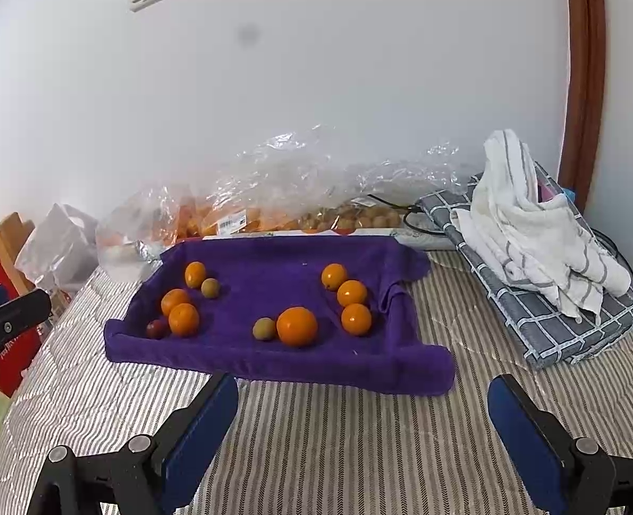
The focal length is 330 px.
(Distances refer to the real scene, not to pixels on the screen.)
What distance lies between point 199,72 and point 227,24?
0.102 m

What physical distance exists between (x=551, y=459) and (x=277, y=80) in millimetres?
588

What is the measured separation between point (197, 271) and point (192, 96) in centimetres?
33.8

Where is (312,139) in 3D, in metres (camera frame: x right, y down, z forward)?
(-0.011, -0.183, 0.486)

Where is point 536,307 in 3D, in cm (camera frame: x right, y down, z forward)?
(23.6, 5.0, 29.0)

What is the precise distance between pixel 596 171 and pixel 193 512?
76.7 cm

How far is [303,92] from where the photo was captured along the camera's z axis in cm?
51.2

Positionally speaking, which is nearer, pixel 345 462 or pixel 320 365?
pixel 345 462

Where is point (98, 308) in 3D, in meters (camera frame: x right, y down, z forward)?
(-0.365, 0.072, 0.447)

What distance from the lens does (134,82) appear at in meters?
0.513

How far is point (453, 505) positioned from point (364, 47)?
604 millimetres

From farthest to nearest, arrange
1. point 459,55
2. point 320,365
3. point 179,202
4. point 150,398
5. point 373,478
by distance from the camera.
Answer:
point 179,202 > point 459,55 > point 150,398 > point 320,365 > point 373,478

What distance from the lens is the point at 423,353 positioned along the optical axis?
26.2 centimetres

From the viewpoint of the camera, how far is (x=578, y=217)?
355mm

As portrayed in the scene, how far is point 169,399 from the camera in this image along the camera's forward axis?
29.6cm

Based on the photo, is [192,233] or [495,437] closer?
[495,437]

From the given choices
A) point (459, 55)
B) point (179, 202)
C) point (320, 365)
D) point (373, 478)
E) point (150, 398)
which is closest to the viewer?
point (373, 478)

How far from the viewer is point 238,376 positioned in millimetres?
307

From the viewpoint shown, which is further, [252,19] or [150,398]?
[252,19]

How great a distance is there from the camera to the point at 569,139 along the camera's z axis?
455 millimetres

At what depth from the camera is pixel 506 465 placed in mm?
189

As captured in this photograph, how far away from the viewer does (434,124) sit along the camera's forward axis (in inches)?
20.16

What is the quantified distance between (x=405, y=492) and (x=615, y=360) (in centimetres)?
27.7
